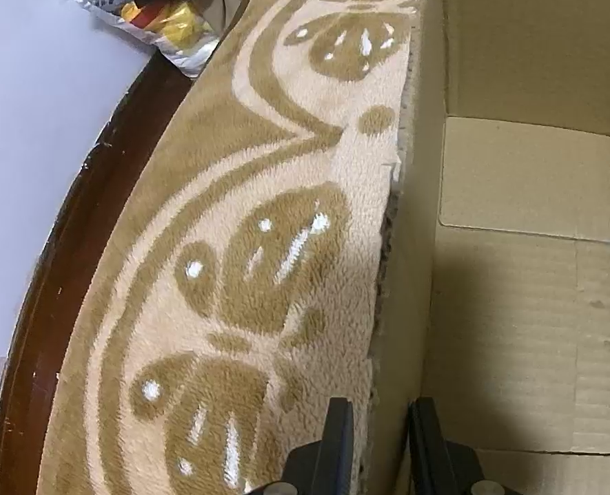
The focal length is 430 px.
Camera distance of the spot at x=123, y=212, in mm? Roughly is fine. 316
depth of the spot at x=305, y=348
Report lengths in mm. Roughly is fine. 203
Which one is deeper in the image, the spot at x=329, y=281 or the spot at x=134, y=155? spot at x=134, y=155
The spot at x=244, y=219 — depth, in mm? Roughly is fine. 261
